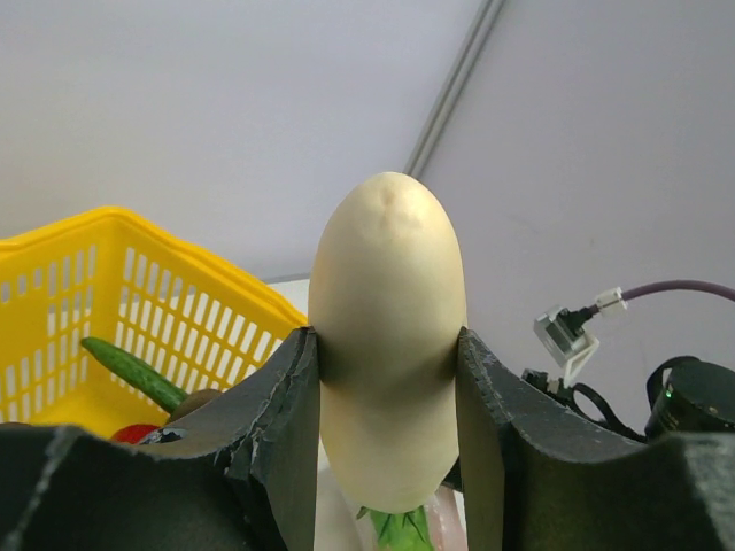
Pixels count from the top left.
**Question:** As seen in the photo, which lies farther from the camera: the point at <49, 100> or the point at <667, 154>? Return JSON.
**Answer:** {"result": "point at <667, 154>"}

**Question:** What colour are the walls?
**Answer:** Pale grey or white

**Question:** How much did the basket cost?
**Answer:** Can't tell from the photo

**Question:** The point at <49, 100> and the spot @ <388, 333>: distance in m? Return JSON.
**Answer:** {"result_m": 0.567}

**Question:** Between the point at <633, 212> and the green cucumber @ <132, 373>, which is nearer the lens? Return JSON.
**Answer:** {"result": "green cucumber @ <132, 373>"}

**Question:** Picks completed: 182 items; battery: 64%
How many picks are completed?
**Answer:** 182 items

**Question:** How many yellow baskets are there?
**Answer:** There is one yellow basket.

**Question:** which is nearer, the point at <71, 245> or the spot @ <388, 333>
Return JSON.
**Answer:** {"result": "spot @ <388, 333>"}

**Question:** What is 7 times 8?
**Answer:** 56

